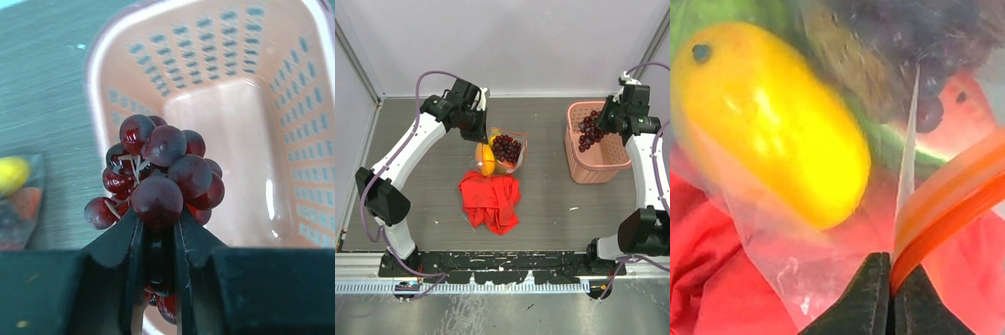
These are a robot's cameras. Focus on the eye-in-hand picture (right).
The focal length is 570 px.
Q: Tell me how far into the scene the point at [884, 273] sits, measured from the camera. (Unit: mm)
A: approximately 128 millimeters
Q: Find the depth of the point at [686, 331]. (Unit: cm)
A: approximately 31.5 centimeters
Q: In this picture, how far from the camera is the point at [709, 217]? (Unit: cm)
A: approximately 31.4 centimeters
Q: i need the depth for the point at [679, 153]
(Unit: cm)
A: approximately 32.9 centimeters
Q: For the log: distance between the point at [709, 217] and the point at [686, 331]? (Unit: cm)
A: approximately 6.4 centimeters
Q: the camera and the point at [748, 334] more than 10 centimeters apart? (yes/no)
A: yes
